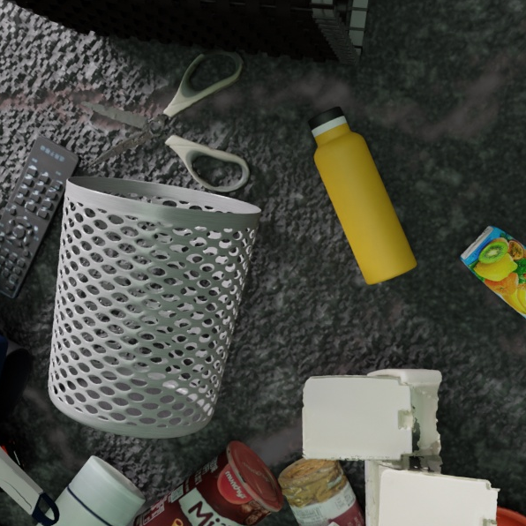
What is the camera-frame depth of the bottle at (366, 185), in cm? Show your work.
Edges: (323, 112), (394, 278)
Actual span across the view: about 14.7 cm
Apparent span = sqrt((394 - 323)^2 + (278 - 112)^2) = 181 px
Focal length: about 810 px
Distance from the camera = focal length * actual span / apparent span = 810 * 14.7 / 181 = 65.8 cm
